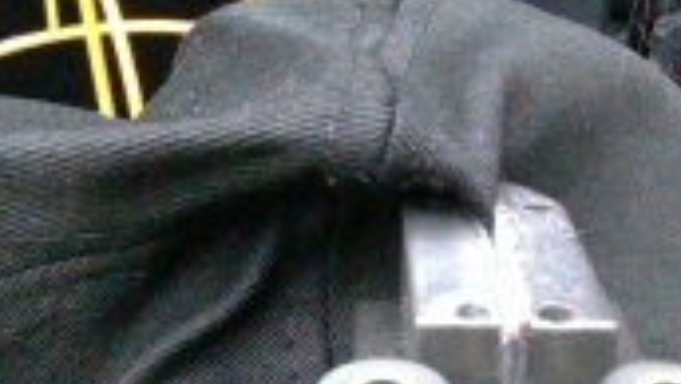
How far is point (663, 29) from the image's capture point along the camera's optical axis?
1.777m

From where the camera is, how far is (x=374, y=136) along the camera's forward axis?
10.9cm

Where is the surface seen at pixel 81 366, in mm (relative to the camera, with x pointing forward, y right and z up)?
(121, -36, -24)

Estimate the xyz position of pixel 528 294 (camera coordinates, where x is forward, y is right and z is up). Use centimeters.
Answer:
(8.5, 1.9, -1.0)

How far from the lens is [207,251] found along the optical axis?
126mm

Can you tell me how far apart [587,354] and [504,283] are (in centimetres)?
1.2

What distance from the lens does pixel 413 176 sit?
111 mm

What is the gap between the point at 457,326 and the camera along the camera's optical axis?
3.16 inches

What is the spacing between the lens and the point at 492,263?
93mm

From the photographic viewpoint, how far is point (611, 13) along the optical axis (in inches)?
57.38

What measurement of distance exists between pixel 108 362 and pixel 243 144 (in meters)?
0.038

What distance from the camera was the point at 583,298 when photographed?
3.33 inches
